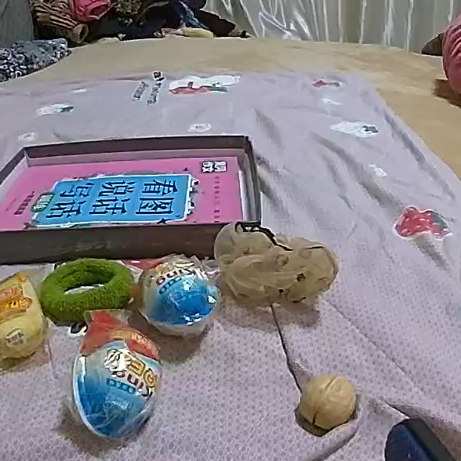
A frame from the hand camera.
If the pink book @ (x=107, y=201) were knocked directly away from the walnut @ (x=327, y=401), would it slide toward the left or right edge of the picture?
left
Say the pink book @ (x=107, y=201) is blown rightward. Does it drift toward the middle or the edge of the image?
the middle
Is the claim 'the pink book @ (x=107, y=201) is nearer the camera than the walnut @ (x=327, y=401)' true?
no
